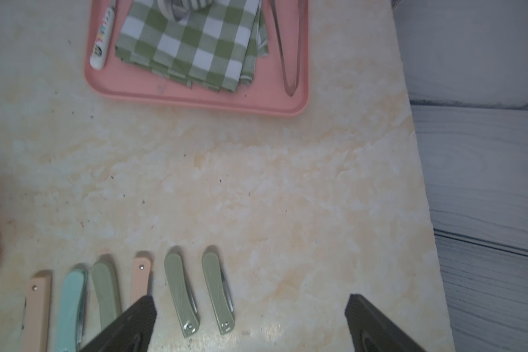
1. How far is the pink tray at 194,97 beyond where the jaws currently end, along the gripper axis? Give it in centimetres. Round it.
16 centimetres
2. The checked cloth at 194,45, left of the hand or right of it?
left
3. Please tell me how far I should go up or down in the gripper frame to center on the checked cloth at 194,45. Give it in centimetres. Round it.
up by 12 centimetres
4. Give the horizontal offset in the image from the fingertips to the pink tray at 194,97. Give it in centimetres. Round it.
left by 6 centimetres
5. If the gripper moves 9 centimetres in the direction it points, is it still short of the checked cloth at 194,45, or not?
yes
